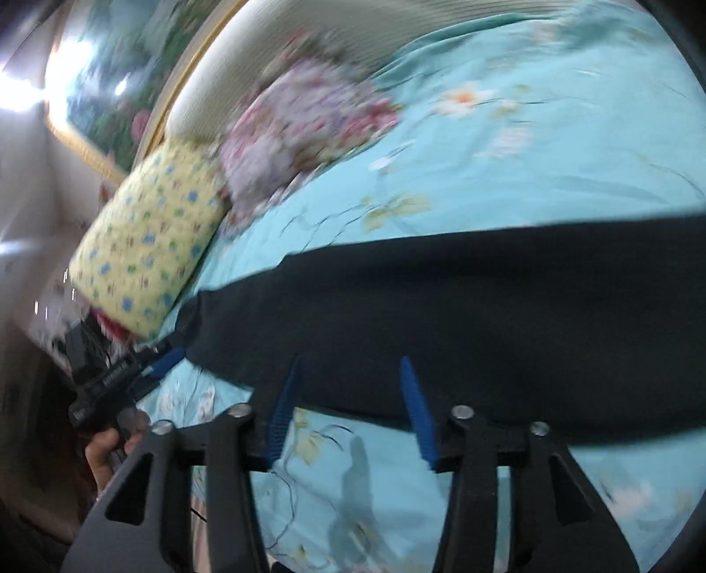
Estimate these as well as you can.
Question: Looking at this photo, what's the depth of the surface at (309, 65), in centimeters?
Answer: 37.8 centimeters

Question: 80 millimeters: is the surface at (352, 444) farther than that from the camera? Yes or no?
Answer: yes

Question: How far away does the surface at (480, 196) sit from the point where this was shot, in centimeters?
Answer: 21.1 centimeters

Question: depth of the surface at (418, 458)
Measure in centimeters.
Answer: 13.9 centimeters

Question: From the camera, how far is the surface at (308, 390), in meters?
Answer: 0.214 meters

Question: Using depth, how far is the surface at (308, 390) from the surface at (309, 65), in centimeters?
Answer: 53.6 centimeters

